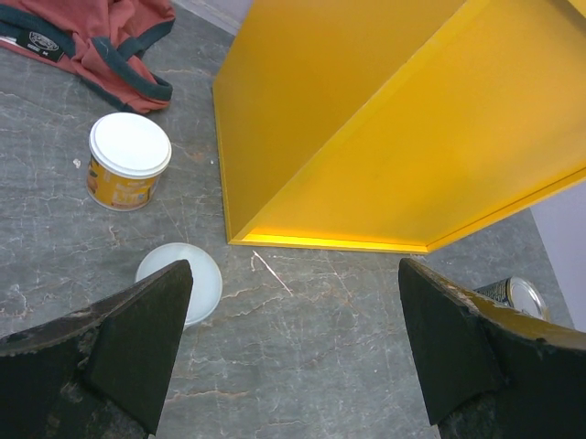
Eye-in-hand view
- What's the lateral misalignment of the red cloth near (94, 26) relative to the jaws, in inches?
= 8.2 to the left
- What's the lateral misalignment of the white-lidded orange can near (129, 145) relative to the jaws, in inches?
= 5.6 to the left
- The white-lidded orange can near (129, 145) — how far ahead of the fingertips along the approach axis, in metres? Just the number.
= 0.165
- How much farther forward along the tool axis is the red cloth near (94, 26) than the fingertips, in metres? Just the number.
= 0.312
